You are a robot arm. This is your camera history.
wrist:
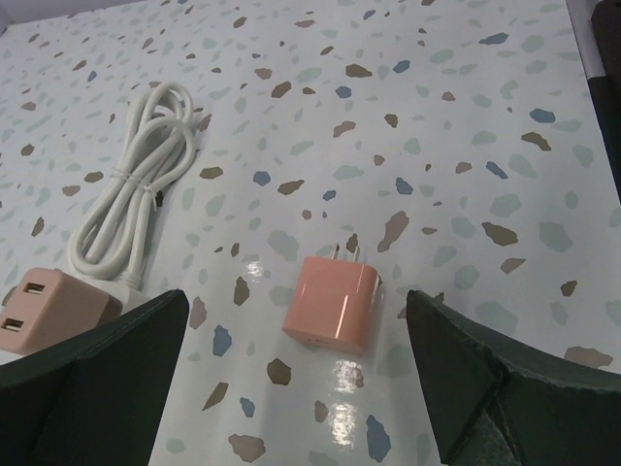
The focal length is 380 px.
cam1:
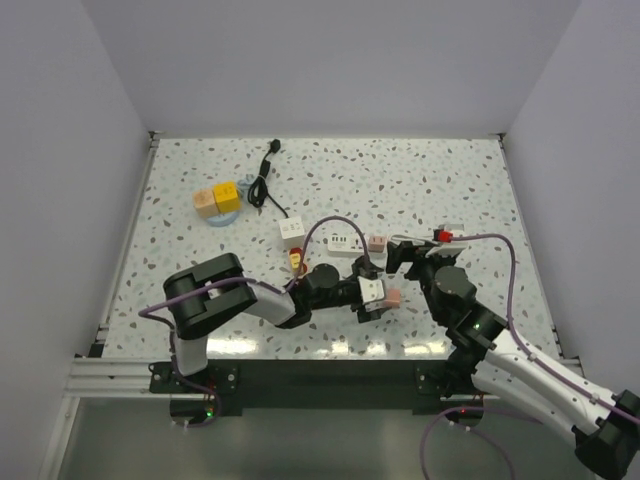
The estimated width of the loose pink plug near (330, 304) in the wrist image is 4 cm.
